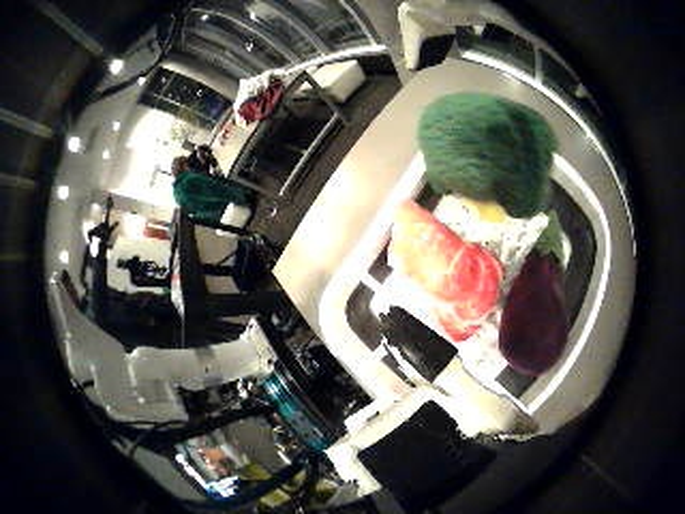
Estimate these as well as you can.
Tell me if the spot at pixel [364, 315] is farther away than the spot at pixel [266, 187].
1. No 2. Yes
1.
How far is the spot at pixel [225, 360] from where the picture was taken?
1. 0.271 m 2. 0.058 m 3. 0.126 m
1.
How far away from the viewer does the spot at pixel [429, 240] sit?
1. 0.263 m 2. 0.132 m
2.
